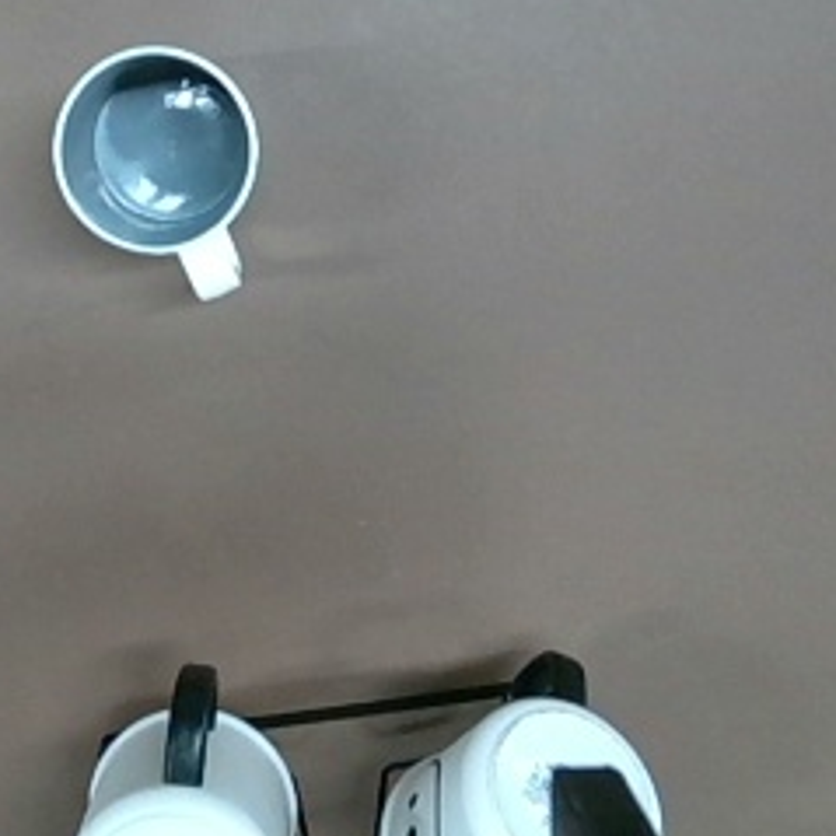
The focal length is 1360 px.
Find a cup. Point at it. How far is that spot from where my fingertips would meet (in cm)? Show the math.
Where the fingertips would meet: at (153, 795), depth ≈ 16.4 cm
Cup: at (152, 131), depth ≈ 61.6 cm
Ahead = object depth − fingertip depth = 61.6 − 16.4 = 45.2 cm
Right of the fingertips ≈ -3.0 cm
Down from the fingertips ≈ -13.8 cm
Distance = √(ahead² + right² + down²) = √(45.2² + (-3.0)² + (-13.8)²) = 47.4 cm
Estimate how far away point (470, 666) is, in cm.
66.3
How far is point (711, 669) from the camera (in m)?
0.659
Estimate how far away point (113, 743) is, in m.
0.605
